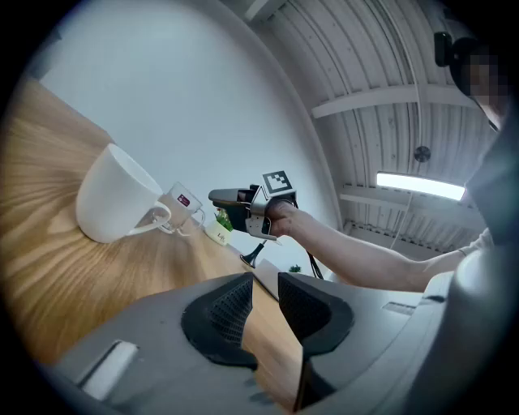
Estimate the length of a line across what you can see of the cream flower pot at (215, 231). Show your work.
Real size ≈ 12.7 cm
Edge pixels: (207, 225), (229, 241)
Apparent size = √((229 − 207)² + (241 − 225)²) = 27 px
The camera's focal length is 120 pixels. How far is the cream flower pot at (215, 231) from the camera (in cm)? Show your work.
Distance from the camera = focal length × real size / apparent size = 120 × 12.7 / 27 = 56.4 cm
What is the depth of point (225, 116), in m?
1.017
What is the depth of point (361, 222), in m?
2.726
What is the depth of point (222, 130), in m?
1.036
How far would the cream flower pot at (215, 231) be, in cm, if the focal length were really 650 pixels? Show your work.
Distance from the camera = focal length × real size / apparent size = 650 × 12.7 / 27 = 305.7 cm
